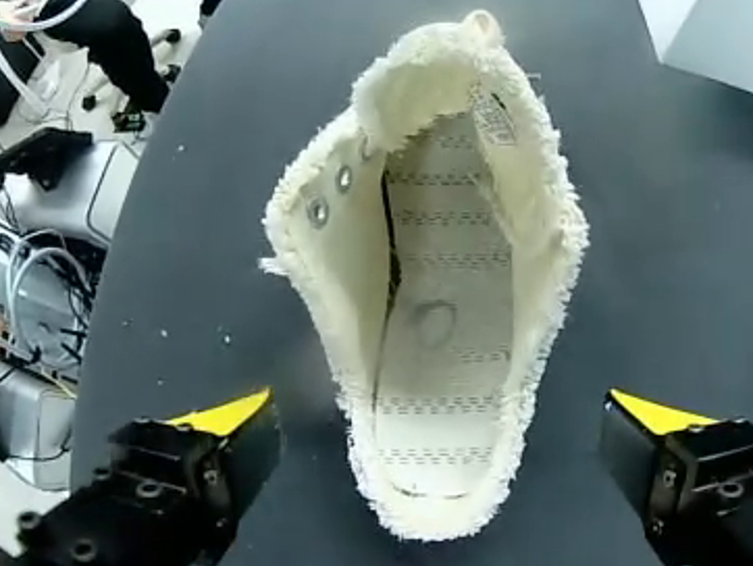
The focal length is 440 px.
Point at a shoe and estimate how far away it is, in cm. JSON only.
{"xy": [431, 294], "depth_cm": 21.4}
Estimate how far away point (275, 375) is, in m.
0.20
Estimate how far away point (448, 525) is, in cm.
14.5
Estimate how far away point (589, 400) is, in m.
0.21
